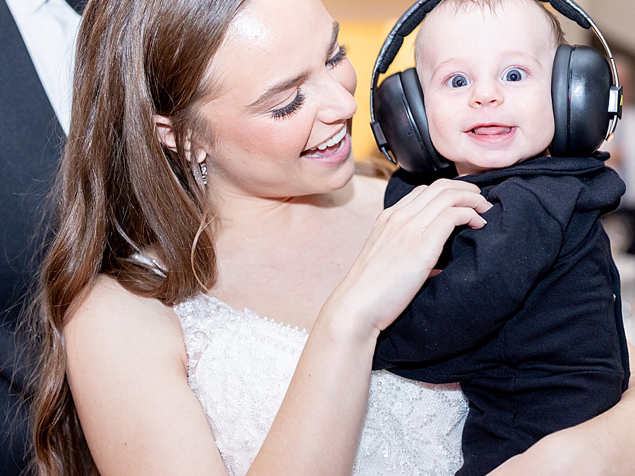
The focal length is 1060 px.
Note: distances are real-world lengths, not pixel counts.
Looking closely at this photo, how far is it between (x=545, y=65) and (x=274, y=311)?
522 mm

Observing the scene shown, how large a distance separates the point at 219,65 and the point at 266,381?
0.43 m

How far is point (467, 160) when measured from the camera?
4.75ft

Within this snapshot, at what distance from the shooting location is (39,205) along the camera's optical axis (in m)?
1.63

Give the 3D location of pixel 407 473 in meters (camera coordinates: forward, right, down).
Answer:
(1.45, 0.12, 0.32)

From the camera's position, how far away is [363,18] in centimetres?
910

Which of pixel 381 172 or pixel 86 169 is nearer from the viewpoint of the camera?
pixel 86 169

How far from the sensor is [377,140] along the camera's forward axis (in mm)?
1552

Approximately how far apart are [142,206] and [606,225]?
633 cm

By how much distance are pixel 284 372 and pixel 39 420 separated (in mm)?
353

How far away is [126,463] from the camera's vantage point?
1353 mm

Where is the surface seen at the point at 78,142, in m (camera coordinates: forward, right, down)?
(1.49, -0.33, -0.13)

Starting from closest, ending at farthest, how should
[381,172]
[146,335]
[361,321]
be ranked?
[361,321]
[146,335]
[381,172]

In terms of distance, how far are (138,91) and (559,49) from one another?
58cm

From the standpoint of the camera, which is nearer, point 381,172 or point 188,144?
point 188,144

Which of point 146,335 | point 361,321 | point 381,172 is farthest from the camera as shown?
point 381,172

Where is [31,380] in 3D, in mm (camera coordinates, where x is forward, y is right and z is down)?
(1641, -422, 210)

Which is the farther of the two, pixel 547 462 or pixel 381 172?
pixel 381 172

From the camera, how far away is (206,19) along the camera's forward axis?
139cm

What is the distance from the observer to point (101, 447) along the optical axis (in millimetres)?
1386

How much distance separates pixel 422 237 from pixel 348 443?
25 centimetres

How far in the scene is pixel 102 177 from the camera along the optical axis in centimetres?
148

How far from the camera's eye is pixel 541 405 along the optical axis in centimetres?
135
